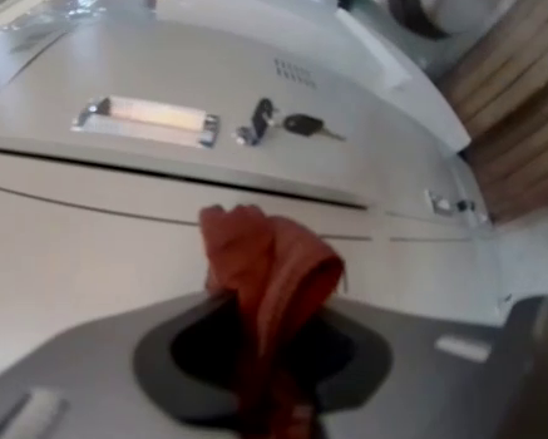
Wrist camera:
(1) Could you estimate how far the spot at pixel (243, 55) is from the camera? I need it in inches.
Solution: The depth is 7.7 in.
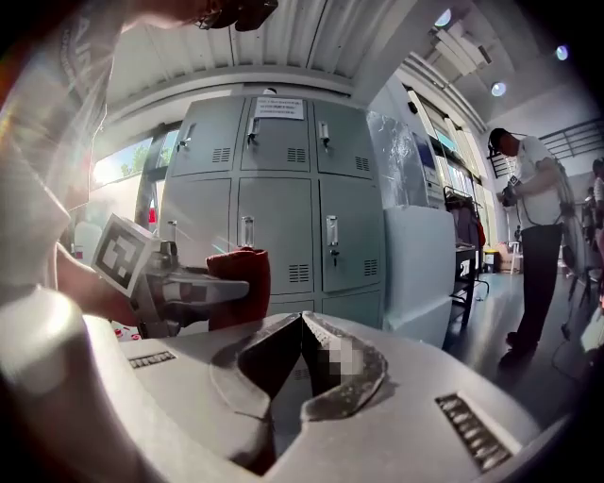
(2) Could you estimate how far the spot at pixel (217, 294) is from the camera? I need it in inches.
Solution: The depth is 5.8 in.
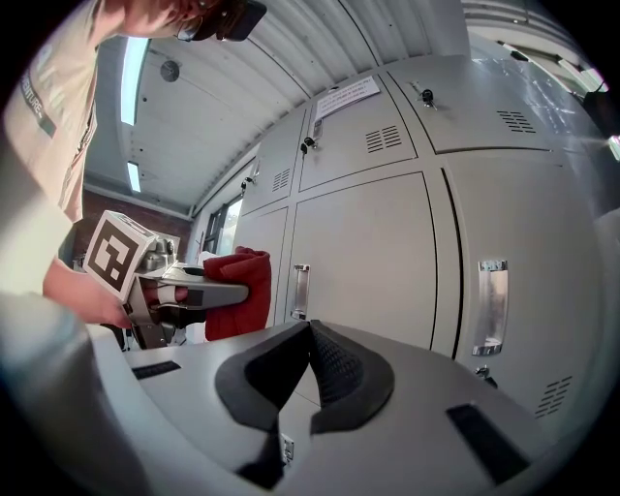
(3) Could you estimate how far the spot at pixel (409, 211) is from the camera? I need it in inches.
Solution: The depth is 7.4 in.
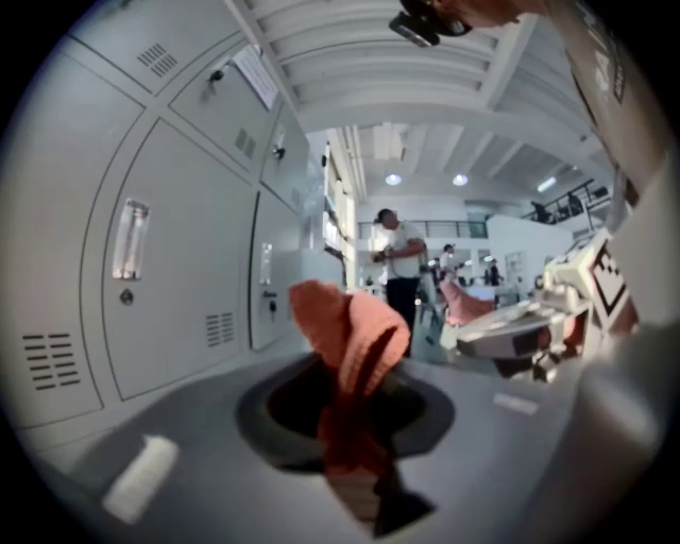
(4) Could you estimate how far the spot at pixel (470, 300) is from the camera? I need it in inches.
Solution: The depth is 72.4 in.
